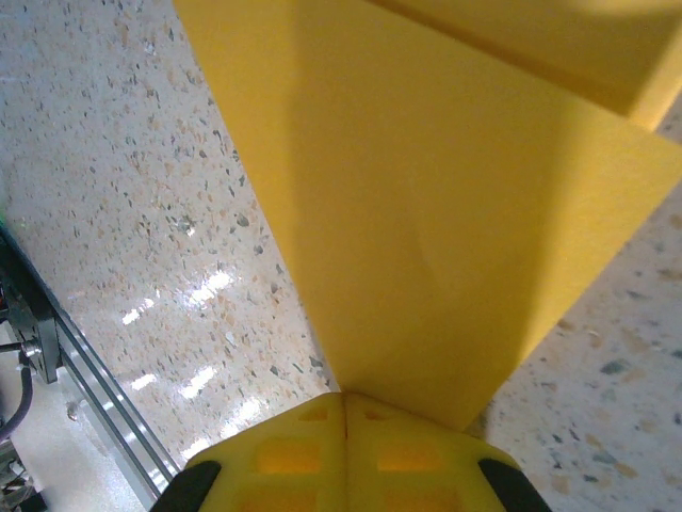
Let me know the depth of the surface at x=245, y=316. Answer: 11.2 centimeters
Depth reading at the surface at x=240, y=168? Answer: 9.6 centimeters
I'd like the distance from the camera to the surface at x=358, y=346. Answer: 8.3 centimeters
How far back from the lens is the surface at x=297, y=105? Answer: 7.5 centimeters
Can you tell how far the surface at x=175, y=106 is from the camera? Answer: 10.7 centimeters
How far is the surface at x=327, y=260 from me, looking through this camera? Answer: 8.3 centimeters
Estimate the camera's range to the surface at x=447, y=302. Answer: 6.6 centimeters
